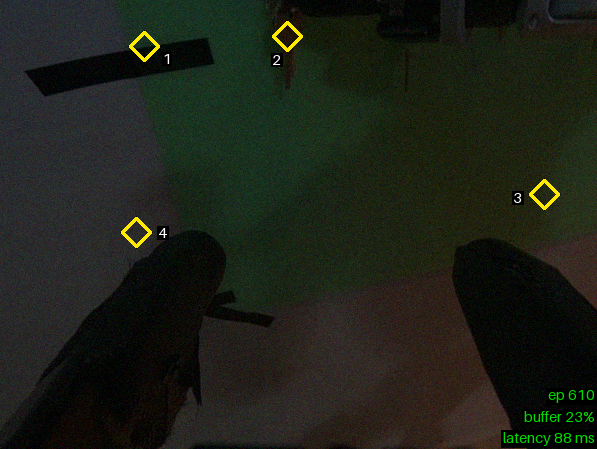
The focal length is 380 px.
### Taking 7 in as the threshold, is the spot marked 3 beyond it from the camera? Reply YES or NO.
YES

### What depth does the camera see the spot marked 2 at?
The spot marked 2 sits about 9.6 in away.

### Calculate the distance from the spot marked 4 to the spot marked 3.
It's about 16.0 in.

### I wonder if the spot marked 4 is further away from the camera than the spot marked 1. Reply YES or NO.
YES

